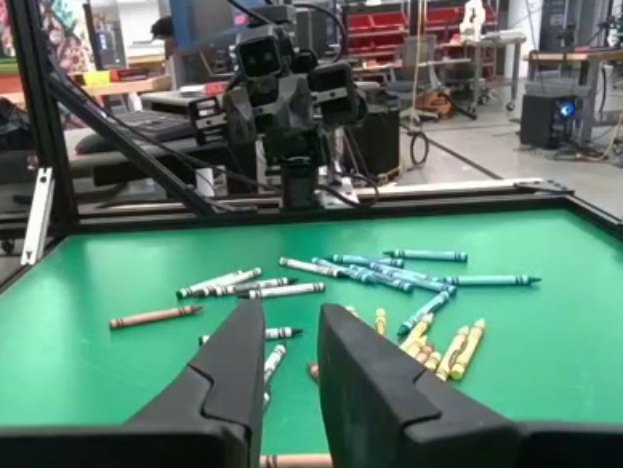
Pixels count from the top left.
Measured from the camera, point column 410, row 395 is 73 mm away.
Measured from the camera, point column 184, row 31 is 1603 mm away.
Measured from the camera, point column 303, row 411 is 379 mm away.
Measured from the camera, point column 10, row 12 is 675 mm away.
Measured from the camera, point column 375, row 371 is 78 mm away.
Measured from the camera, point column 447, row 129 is 5576 mm away.
